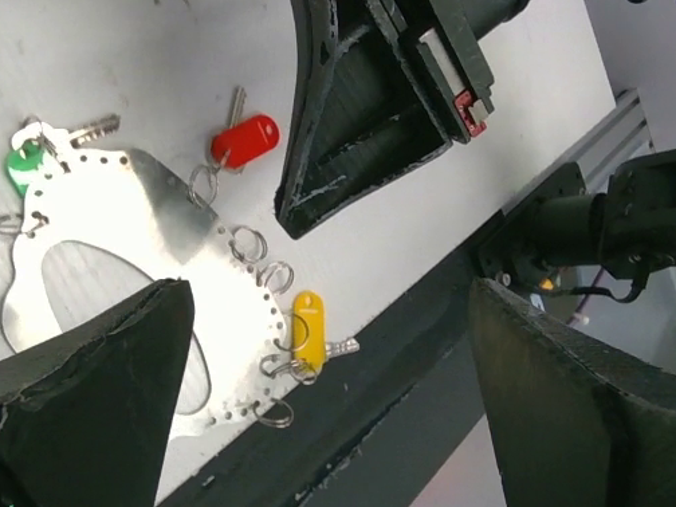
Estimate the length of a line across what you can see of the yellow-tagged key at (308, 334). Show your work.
Real size ≈ 4.6 cm
Opposite edges: (306, 291), (310, 367)
Size in the image = sqrt((310 - 306)^2 + (367 - 291)^2) = 76 px
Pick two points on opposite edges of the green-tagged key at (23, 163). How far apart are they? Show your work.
Real size ≈ 2.1 cm
Opposite edges: (12, 181), (37, 143)
Size in the image = sqrt((37 - 12)^2 + (181 - 143)^2) = 45 px
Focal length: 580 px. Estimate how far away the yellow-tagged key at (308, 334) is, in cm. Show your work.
Distance = focal length * real size / size in the image = 580 * 4.6 / 76 = 35.1 cm
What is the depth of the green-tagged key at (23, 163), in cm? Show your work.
Distance = focal length * real size / size in the image = 580 * 2.1 / 45 = 27.1 cm
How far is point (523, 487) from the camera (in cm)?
10.7
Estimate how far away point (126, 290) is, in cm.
29.2
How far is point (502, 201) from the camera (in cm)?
50.4
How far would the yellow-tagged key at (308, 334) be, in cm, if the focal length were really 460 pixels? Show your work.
Distance = focal length * real size / size in the image = 460 * 4.6 / 76 = 27.8 cm
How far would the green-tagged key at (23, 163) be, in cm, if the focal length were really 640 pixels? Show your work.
Distance = focal length * real size / size in the image = 640 * 2.1 / 45 = 29.9 cm
